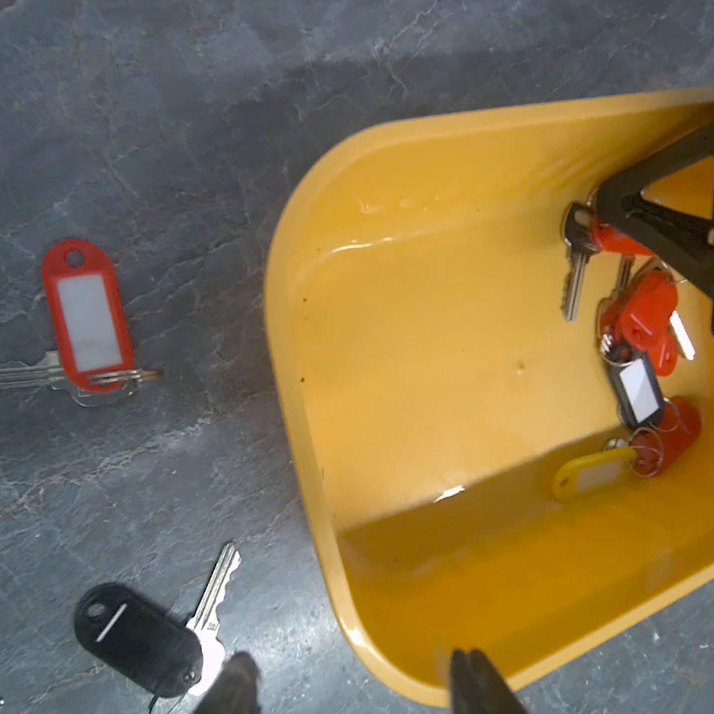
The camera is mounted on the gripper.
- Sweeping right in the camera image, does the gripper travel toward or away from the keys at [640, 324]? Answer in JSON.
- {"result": "toward"}
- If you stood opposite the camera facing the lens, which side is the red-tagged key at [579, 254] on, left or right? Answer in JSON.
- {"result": "left"}
